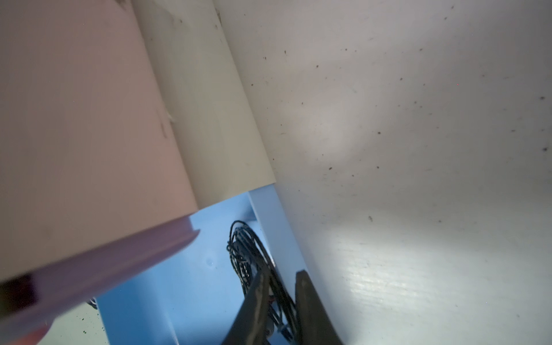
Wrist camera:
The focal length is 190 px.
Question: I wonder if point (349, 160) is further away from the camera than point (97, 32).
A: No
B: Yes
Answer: B

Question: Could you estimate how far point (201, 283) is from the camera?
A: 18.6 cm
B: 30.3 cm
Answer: A

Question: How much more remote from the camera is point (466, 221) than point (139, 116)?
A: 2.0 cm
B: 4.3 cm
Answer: B

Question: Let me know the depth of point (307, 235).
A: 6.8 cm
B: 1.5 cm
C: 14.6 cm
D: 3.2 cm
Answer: C

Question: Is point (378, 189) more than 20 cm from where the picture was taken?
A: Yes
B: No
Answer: B

